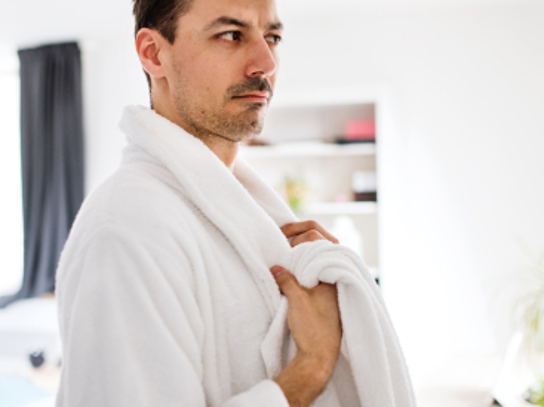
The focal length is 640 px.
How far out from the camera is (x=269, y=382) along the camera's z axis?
0.85 m

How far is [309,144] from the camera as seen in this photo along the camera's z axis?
411cm

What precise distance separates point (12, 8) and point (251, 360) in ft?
12.1

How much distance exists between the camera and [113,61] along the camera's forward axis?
15.9ft

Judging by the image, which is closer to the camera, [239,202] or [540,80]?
[239,202]

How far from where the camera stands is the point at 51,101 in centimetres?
496

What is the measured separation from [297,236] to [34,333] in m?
4.41

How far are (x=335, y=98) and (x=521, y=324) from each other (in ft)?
5.84

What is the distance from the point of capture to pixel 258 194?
1272mm

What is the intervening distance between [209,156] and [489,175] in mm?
3282

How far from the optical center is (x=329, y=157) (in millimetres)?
4339

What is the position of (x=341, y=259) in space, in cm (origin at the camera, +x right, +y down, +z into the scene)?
(10, 8, 96)

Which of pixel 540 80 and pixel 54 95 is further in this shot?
pixel 54 95

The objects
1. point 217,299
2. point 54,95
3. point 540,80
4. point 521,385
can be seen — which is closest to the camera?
point 217,299

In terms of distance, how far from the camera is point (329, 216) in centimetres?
432

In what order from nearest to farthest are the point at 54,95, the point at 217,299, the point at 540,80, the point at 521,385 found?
the point at 217,299
the point at 521,385
the point at 540,80
the point at 54,95

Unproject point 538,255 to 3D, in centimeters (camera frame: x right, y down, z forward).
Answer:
(161, 31, 387)

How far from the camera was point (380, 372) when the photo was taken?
0.94 metres

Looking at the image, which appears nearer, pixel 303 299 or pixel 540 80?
pixel 303 299

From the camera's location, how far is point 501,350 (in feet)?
13.0

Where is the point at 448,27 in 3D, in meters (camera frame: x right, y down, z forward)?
(1.11, -1.11, 4.01)

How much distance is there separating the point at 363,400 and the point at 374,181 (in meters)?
3.17

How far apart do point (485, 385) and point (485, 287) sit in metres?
1.14
